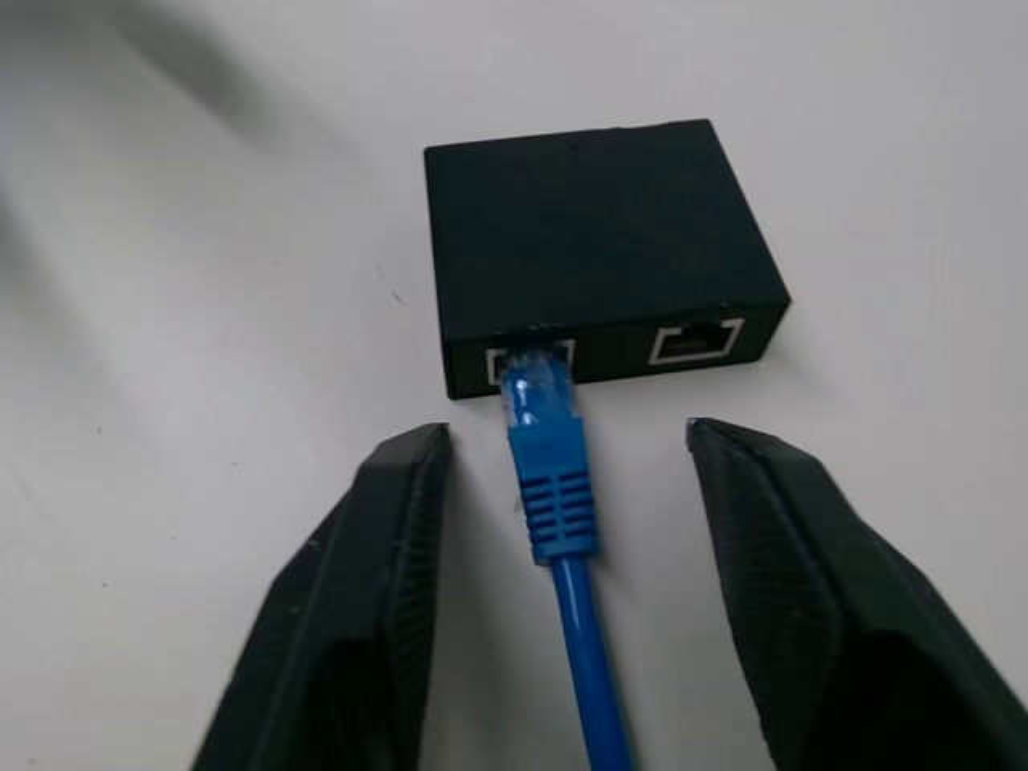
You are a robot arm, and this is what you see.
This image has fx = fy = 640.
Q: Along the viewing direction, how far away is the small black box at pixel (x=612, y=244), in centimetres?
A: 10.2 cm
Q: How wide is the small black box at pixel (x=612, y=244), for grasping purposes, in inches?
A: 2.1 in
